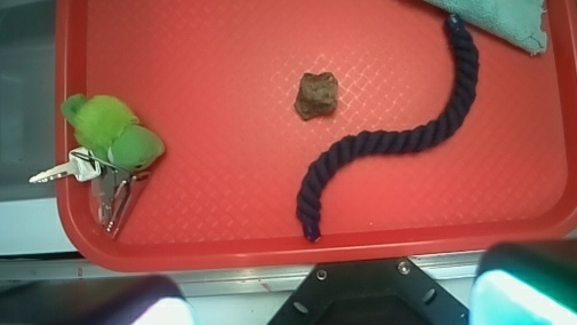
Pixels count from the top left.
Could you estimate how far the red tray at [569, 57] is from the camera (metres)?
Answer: About 0.288 metres from the camera.
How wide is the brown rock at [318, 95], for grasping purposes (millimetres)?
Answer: Around 31 millimetres, I'd say.
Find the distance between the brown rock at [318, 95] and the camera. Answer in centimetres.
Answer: It's 28.5 centimetres away.
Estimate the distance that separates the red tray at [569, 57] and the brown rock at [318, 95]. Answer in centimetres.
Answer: About 20.1 centimetres apart.
